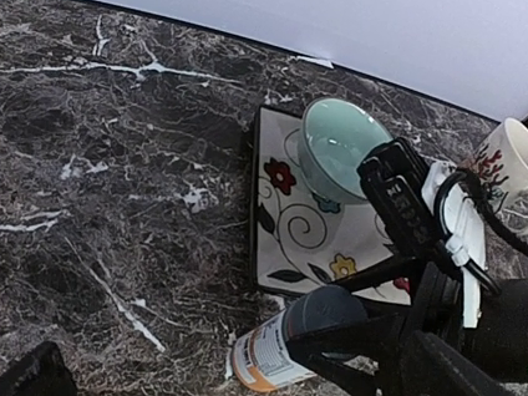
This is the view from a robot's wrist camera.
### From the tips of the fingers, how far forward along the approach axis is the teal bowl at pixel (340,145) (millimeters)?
337

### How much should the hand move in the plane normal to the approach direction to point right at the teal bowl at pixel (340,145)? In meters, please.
right 0.112, down 0.096

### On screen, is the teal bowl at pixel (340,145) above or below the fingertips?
above

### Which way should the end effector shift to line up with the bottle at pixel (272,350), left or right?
right

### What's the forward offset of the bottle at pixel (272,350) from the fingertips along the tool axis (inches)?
4.3

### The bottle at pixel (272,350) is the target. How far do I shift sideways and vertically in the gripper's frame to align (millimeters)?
right 24, down 135

